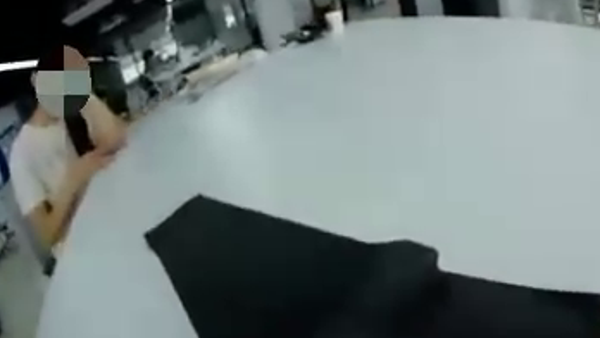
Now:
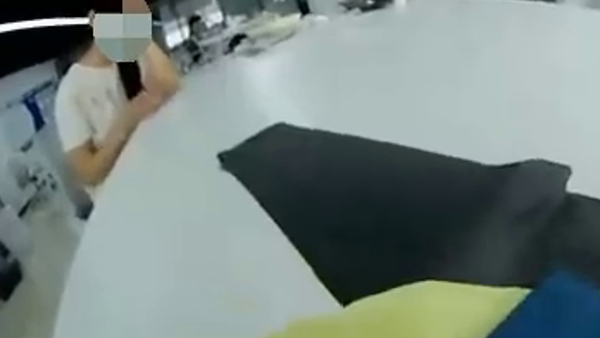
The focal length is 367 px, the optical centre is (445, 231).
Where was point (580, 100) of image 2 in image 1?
[482, 145]
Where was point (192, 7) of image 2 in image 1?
[146, 41]
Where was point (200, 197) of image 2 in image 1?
[133, 279]
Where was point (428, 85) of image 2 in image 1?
[335, 140]
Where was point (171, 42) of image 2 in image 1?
[128, 77]
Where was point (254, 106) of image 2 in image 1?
[183, 169]
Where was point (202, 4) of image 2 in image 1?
[156, 36]
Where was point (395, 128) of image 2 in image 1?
[295, 199]
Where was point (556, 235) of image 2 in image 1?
[417, 328]
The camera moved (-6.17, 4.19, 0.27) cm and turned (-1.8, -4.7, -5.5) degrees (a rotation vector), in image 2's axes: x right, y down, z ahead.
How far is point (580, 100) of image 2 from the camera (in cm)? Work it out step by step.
Match in image 1: (482, 145)
Lens distortion: too large to triangulate
Estimated depth ≈ 32.7 cm
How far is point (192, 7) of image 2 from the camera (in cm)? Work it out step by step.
Match in image 1: (146, 41)
Lens distortion: too large to triangulate
Estimated depth ≈ 421.8 cm
